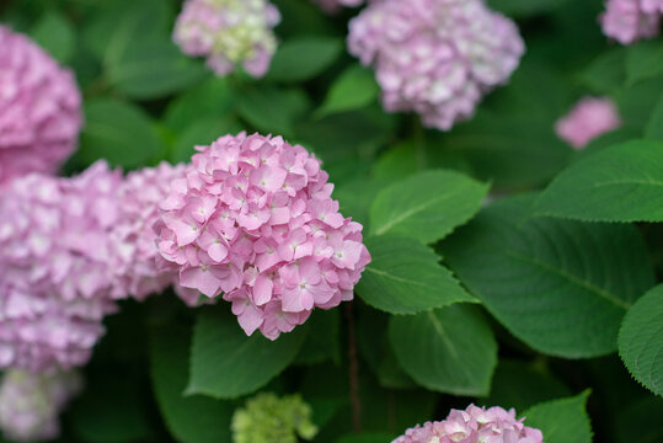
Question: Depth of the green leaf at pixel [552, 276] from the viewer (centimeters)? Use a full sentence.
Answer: From where the picture was taken, the green leaf at pixel [552, 276] is about 85.0 centimeters away.

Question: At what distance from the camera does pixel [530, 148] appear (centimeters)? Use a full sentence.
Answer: The estimated depth of pixel [530, 148] from the camera is 111.2 centimeters.

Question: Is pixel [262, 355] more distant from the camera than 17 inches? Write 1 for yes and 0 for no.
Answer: 1

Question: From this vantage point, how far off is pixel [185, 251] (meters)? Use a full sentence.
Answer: The camera is separated from pixel [185, 251] by 0.704 meters.

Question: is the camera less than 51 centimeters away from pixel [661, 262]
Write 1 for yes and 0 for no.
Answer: 0

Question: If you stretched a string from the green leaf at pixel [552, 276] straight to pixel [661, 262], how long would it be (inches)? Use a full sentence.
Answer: The actual distance between the green leaf at pixel [552, 276] and pixel [661, 262] is close to 5.6 inches.

